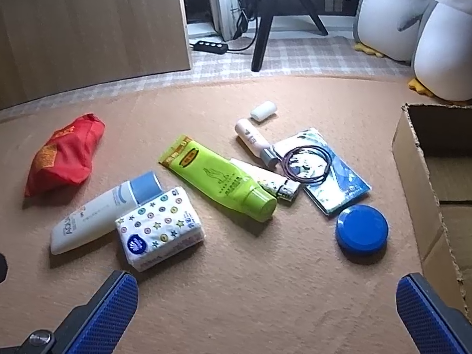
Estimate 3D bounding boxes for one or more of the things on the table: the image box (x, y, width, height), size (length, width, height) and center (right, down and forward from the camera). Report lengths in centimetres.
tissue pack: [115, 186, 89, 85], [7.6, 5.5, 3.0], [-7.2, 5.4, 28.7] cm
white bottle: [50, 172, 113, 82], [14.1, 3.6, 3.0], [-14.1, 4.5, 30.6] cm
green tube: [159, 135, 118, 87], [15.7, 4.3, 2.7], [-2.3, 0.0, 32.5] cm
small white bottle: [235, 119, 45, 51], [7.2, 1.9, 2.0], [2.3, -3.6, 35.2] cm

